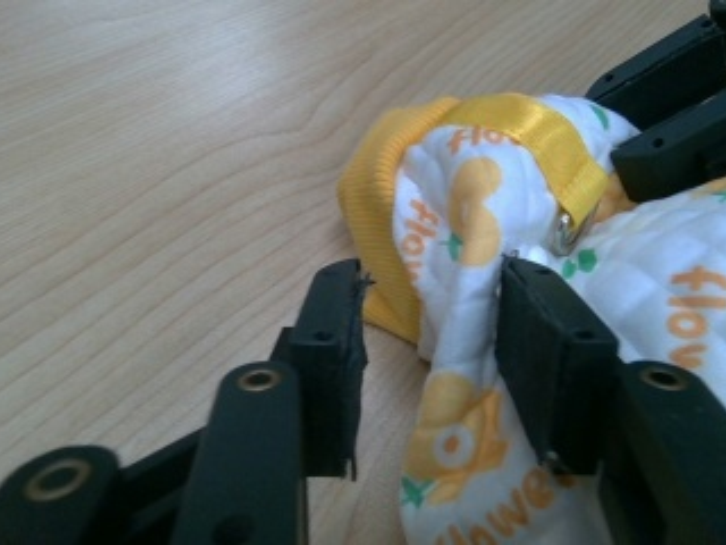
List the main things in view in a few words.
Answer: Black grippers, patterned fabric item, wooden surface
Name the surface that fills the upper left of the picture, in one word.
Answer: Table
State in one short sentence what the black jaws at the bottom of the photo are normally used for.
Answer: They are used for gripping and holding objects.
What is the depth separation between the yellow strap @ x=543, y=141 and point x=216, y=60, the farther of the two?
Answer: 4.0 inches
